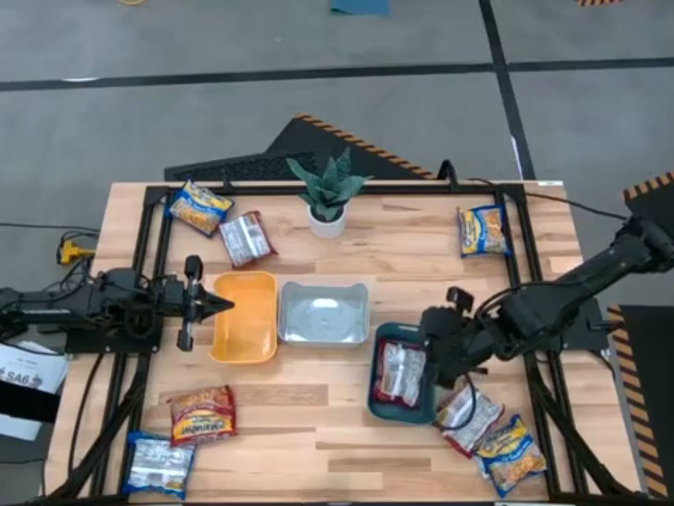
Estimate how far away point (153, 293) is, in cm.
86.4
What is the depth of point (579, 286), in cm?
65.1
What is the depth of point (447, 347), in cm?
68.0
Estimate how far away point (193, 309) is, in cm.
86.2
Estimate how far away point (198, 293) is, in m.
0.87
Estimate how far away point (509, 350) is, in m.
0.67
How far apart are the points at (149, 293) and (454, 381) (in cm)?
58.9
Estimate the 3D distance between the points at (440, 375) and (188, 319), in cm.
48.0
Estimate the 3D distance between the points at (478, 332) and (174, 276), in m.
0.54
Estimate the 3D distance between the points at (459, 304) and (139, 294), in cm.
58.4
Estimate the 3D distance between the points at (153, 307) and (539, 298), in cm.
67.3
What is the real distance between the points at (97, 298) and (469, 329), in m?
0.68
